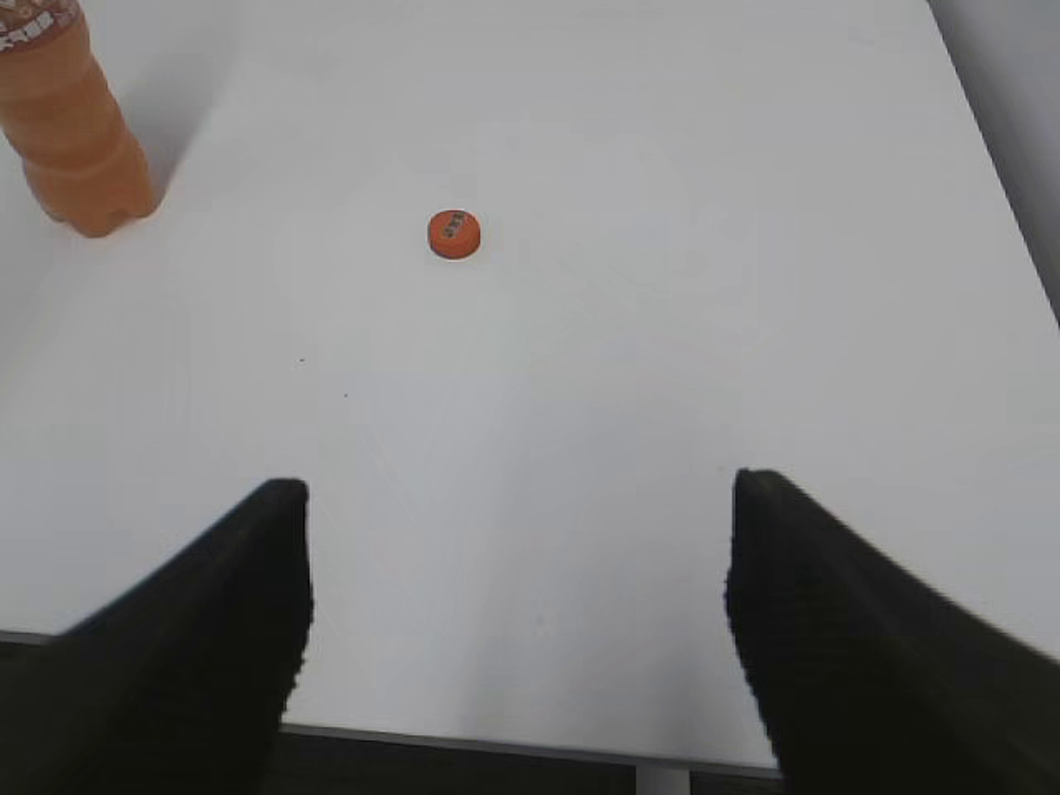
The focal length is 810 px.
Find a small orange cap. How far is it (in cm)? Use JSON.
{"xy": [454, 227], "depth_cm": 45.0}
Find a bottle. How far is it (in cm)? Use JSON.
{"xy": [60, 115], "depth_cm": 40.5}
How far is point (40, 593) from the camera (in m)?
0.332
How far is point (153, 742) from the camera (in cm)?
7.1
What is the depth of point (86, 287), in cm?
43.5
